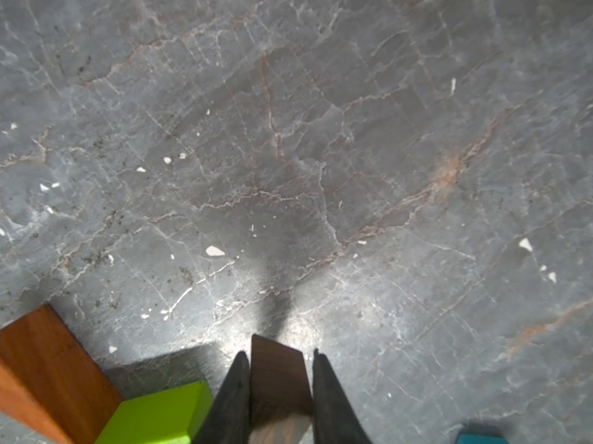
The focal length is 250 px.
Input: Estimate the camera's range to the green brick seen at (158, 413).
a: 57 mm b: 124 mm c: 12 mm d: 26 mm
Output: b
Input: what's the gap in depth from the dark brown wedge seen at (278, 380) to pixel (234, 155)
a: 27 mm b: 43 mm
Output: a
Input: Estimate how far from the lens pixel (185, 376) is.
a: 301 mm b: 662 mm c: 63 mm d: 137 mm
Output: d
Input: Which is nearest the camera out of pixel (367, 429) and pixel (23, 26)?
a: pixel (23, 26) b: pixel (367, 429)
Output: a
